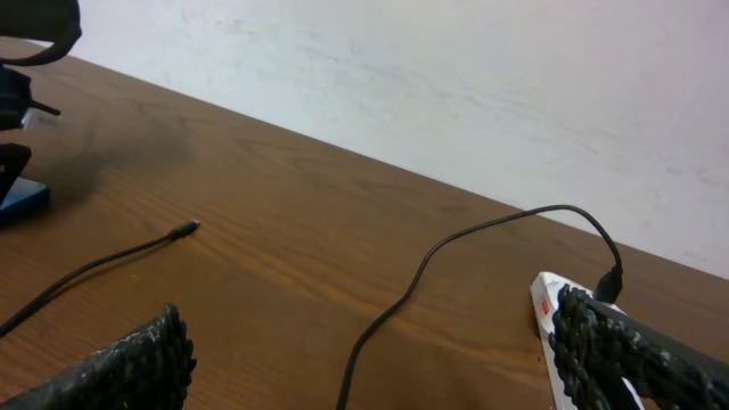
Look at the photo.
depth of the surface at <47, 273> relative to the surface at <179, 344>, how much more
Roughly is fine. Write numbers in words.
twenty centimetres
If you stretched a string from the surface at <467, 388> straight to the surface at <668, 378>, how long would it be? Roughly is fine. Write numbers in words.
twenty-five centimetres
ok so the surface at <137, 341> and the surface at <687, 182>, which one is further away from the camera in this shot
the surface at <687, 182>
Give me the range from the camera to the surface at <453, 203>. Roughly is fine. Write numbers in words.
fifty-six centimetres
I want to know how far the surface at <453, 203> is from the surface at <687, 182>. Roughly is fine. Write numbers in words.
thirty-three centimetres
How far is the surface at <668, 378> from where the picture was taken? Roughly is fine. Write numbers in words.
six centimetres
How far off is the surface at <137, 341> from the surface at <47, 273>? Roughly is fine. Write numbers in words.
twenty-nine centimetres
